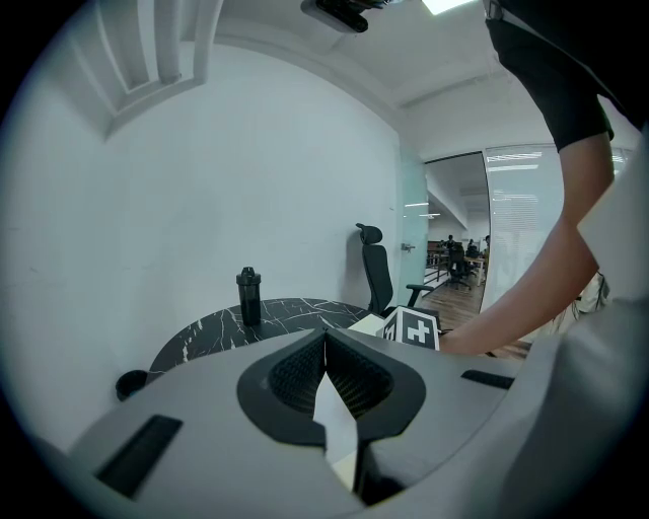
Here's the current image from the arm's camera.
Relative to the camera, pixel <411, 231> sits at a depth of 183.0 cm.
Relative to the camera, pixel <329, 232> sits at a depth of 112.5 cm.
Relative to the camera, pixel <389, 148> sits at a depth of 154.7 cm.
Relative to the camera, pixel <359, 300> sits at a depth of 140.3 cm.
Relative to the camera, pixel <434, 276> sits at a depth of 352.3 cm.
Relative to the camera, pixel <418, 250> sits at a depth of 196.8 cm.
